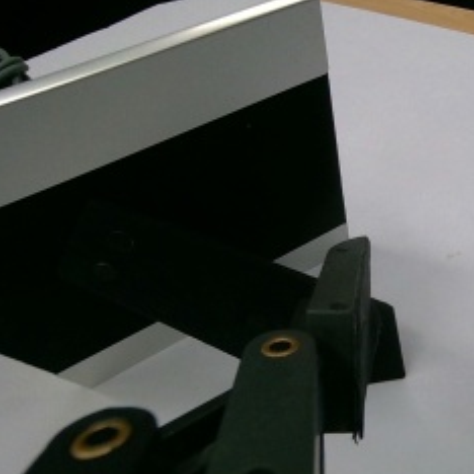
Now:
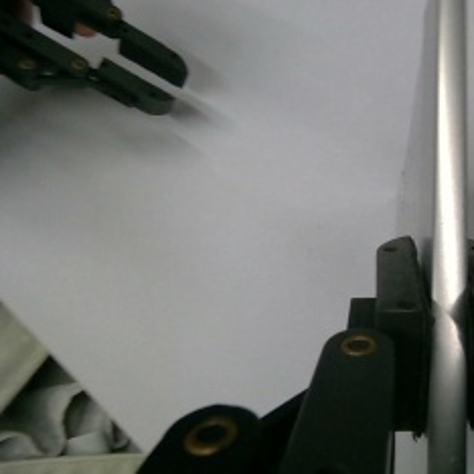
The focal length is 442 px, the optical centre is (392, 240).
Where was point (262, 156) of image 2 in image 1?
hidden
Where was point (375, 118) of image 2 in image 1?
hidden
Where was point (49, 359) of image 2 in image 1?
out of view
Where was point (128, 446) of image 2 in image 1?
out of view
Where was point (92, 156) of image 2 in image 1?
hidden
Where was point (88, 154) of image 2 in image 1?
hidden
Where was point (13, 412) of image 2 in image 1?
out of view
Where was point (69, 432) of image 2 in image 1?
out of view
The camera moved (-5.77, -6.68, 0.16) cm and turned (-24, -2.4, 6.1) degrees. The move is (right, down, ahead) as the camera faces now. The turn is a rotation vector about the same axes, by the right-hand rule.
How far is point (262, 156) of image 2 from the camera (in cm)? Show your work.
Match in image 1: hidden, so can't triangulate
Depth by eye: about 27.8 cm
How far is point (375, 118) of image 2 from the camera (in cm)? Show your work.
Match in image 1: hidden, so can't triangulate
Depth by eye: about 27.0 cm
